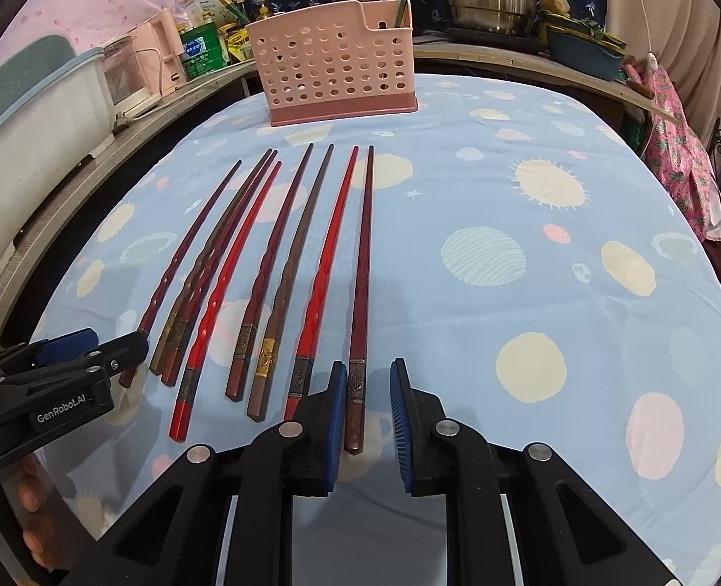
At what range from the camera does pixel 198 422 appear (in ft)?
0.411

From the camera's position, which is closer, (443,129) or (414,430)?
(414,430)

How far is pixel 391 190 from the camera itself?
20.9 centimetres

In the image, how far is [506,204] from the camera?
0.609 ft

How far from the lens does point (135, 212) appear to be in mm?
273

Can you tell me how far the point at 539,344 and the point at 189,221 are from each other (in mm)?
271

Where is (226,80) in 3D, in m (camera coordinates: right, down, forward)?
(-0.273, -0.426, 0.456)

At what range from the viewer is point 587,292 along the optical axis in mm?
135

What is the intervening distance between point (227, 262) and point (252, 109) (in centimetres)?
38.1

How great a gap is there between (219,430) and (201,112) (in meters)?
0.586

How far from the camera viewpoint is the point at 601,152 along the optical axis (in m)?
0.227

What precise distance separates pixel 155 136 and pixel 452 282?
19.65 inches

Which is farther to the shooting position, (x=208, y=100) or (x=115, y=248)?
(x=208, y=100)

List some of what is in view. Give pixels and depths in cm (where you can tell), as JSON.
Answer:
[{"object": "cloth-covered table", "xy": [539, 286], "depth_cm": 14.3}, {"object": "teal dish", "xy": [584, 50]}]

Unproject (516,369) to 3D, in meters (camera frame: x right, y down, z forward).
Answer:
(0.070, 0.034, 0.120)

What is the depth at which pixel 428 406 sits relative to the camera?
0.079 meters

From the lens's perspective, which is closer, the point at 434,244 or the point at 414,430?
the point at 414,430

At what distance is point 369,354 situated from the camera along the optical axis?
0.450ft
